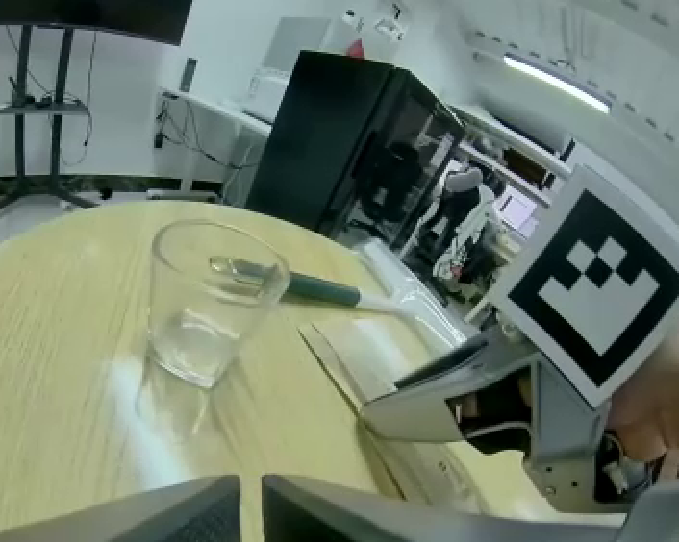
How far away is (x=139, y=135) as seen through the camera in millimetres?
2551

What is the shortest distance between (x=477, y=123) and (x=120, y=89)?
6585 millimetres

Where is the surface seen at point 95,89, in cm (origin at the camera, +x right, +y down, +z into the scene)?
(-209.2, -186.5, 199.3)

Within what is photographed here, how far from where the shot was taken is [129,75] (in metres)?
2.18

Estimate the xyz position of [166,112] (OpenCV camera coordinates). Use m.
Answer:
(-1.681, -1.766, 2.623)

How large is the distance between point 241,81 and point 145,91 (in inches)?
44.35

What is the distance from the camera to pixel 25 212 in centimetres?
163.8

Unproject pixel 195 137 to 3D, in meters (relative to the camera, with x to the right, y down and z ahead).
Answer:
(-1.538, -1.598, 3.009)

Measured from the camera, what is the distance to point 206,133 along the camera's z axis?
3072mm

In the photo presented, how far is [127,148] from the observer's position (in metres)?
2.52

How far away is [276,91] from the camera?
7.153ft

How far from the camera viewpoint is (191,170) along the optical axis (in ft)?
10.36

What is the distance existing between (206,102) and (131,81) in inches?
43.49

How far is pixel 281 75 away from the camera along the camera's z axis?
218.3 centimetres

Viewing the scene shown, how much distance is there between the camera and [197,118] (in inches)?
113.93
